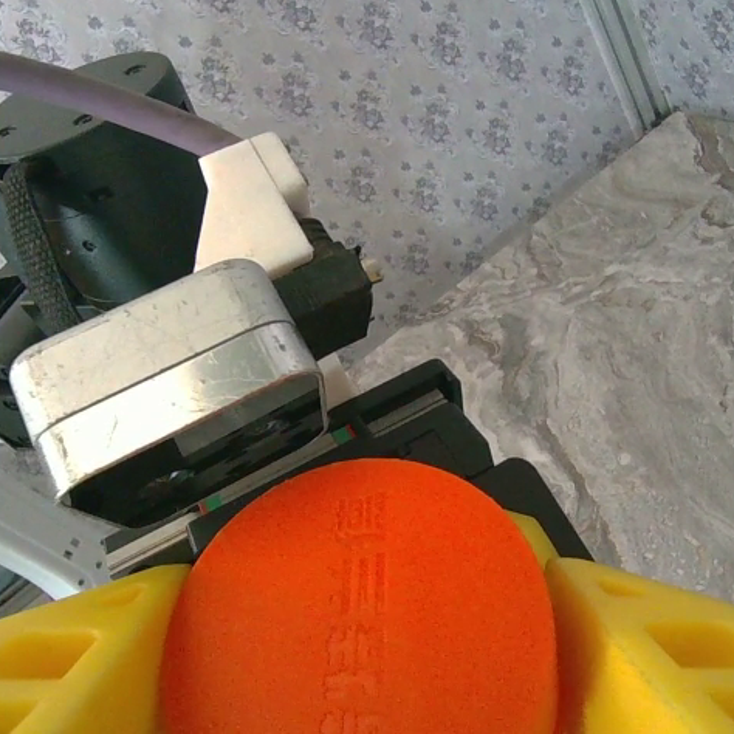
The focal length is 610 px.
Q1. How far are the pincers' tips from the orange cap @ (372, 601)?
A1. roughly 2.2 centimeters

